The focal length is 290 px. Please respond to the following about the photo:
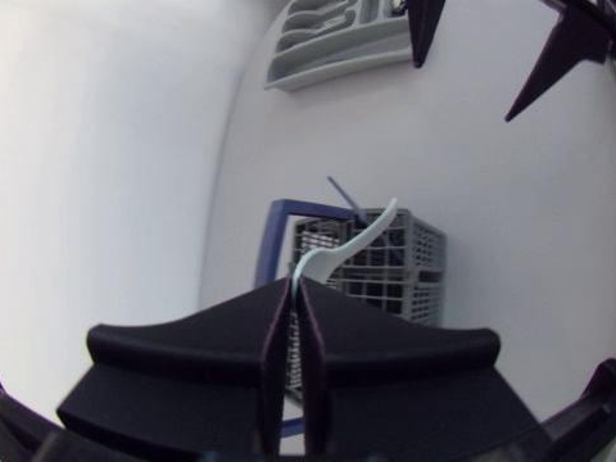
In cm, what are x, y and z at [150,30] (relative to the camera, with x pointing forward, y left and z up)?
(59.3, 44.5, 56.7)

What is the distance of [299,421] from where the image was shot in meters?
0.237

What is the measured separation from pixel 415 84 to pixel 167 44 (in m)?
0.697

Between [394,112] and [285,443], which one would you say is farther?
[285,443]

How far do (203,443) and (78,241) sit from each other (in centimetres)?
71.2

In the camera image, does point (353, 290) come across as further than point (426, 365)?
Yes

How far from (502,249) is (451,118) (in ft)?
0.607

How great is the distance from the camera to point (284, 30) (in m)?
0.575

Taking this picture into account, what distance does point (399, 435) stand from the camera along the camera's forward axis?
3.1cm

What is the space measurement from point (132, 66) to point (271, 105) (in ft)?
1.332

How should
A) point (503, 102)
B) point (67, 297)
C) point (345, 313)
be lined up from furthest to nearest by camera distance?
point (67, 297), point (503, 102), point (345, 313)

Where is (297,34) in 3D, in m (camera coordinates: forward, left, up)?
(0.551, 0.020, 0.445)

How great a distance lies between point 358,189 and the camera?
0.435 metres

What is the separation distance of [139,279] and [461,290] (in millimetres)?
683

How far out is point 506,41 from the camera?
0.275 m

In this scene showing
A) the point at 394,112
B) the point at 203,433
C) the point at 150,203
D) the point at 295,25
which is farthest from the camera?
the point at 150,203

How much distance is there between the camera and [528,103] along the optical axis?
12.0cm

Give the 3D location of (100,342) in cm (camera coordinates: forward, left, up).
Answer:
(3.8, 3.5, -2.0)

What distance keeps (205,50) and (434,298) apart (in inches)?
35.00

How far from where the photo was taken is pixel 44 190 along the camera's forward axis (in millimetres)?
451

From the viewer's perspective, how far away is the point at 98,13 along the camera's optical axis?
1.522 ft

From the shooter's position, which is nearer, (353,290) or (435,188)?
(353,290)

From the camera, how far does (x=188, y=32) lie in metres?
0.679
